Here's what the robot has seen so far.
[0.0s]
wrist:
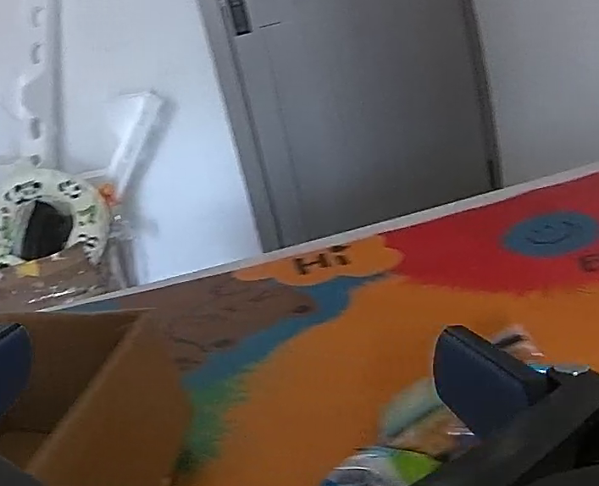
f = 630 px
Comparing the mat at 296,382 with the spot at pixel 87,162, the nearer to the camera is the mat at 296,382.
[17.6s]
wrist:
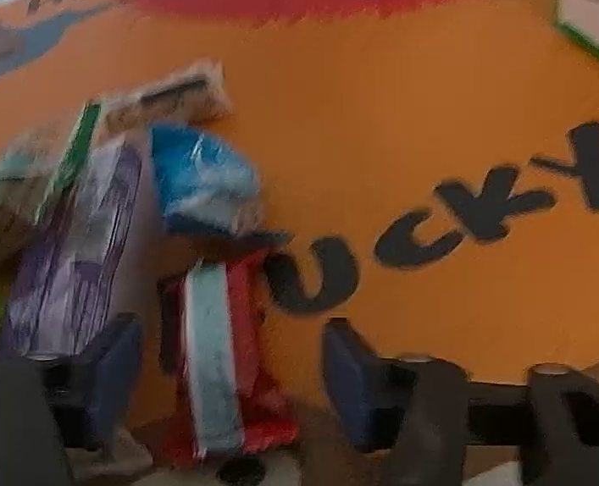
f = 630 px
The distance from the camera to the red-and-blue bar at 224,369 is 6.2 inches.
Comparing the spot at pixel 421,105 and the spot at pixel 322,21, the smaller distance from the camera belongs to the spot at pixel 421,105.
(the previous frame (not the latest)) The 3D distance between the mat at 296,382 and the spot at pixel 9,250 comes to 58.4 inches.
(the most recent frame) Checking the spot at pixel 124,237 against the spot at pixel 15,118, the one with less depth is the spot at pixel 124,237.
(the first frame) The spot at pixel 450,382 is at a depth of 4.9 inches.
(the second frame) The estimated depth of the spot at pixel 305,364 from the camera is 6.8 inches.
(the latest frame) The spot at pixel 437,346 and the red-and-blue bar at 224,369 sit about 2.3 inches from each other.
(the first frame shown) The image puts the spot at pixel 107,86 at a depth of 73.0 inches.
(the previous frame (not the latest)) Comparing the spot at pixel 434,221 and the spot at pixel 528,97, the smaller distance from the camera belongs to the spot at pixel 434,221.
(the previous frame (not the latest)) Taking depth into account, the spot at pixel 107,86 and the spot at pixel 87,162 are 10.0 inches apart.
